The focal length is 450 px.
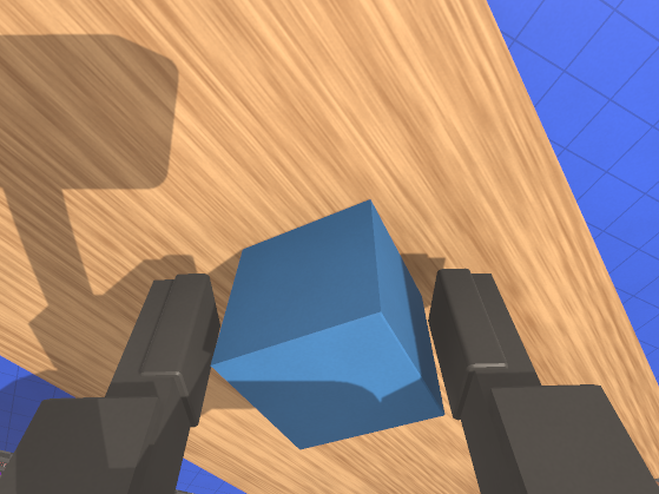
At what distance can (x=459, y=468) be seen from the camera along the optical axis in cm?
23.7

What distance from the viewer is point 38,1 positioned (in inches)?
3.92

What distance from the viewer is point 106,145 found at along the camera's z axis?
0.123 meters

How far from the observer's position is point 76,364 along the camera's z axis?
0.187 meters

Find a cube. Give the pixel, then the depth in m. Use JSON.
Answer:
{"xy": [329, 333], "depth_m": 0.102}

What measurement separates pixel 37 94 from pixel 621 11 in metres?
0.143

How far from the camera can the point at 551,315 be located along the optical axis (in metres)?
0.162

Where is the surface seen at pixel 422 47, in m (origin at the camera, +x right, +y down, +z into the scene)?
(0.022, -0.048, 0.104)

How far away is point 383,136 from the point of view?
11.9cm

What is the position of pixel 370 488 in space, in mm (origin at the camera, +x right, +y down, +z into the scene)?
(23, 132, 253)

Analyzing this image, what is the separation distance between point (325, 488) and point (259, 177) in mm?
199

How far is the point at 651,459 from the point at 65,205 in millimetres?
282

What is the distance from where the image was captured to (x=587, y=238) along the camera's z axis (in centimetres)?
13.9

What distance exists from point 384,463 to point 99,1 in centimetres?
22.9

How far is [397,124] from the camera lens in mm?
116
